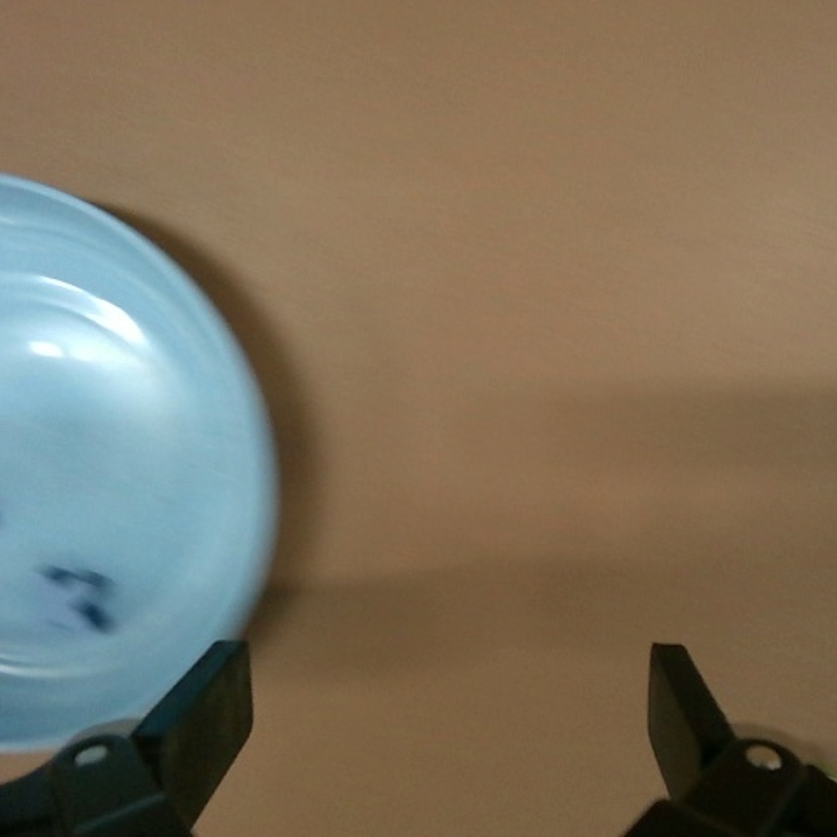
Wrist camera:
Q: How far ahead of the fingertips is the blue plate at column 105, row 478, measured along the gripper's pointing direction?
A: about 3 in
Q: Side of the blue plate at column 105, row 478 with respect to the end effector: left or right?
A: left
